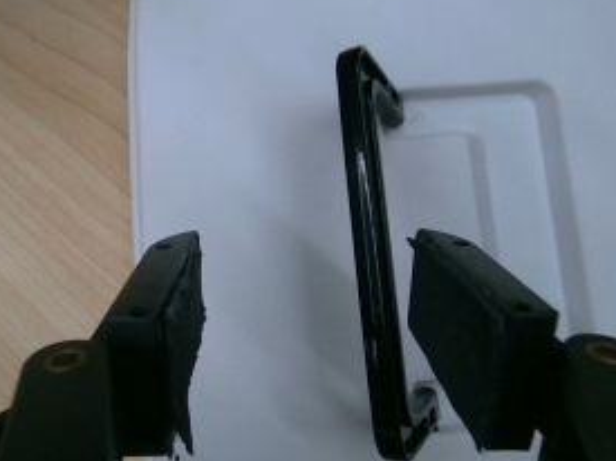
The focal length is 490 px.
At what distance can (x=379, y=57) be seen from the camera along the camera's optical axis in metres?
0.170

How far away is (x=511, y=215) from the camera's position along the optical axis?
16.7 centimetres

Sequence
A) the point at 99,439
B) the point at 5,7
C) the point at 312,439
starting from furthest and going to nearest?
the point at 5,7 → the point at 312,439 → the point at 99,439

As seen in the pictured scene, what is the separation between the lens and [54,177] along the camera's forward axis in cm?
17.6

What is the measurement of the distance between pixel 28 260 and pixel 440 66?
162mm

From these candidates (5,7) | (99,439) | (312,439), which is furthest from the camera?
(5,7)

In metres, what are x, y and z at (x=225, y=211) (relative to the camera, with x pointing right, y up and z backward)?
(-0.028, 0.006, -0.164)

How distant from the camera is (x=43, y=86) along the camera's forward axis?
18.0 cm

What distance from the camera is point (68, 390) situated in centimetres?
5.9

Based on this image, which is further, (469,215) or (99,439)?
(469,215)

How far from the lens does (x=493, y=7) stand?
17.3 centimetres

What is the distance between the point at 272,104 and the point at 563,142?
0.320ft

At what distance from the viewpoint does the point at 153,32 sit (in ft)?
0.559

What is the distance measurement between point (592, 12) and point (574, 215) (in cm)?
7.2

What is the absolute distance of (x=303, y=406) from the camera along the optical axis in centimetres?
15.6

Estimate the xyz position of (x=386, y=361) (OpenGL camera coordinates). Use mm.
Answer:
(15, -26, -99)

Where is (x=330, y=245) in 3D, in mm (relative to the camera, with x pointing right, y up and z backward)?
(7, -5, -163)

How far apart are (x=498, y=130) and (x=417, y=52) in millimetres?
38

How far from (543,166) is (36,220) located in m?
0.180

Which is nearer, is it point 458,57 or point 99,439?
point 99,439

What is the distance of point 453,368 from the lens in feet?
0.277

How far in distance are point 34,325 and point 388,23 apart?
166 mm
